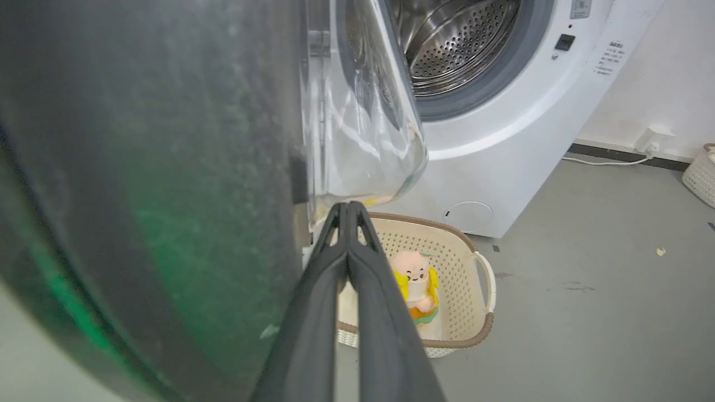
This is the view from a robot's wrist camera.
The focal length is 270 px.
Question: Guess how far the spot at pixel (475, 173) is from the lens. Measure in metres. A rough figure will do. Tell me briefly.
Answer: 0.56 metres.

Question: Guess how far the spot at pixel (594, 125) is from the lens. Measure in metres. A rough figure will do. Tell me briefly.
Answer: 0.97 metres.

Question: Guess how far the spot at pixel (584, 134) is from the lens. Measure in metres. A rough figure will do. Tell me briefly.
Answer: 1.00 metres.

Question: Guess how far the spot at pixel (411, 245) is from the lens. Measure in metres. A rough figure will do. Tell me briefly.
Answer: 0.59 metres.

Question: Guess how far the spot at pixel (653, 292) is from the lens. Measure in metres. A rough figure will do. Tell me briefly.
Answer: 0.64 metres.

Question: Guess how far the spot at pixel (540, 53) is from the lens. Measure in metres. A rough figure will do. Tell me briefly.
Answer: 0.41 metres.

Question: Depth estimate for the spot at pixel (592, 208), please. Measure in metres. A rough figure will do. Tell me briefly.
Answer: Maybe 0.84 metres.

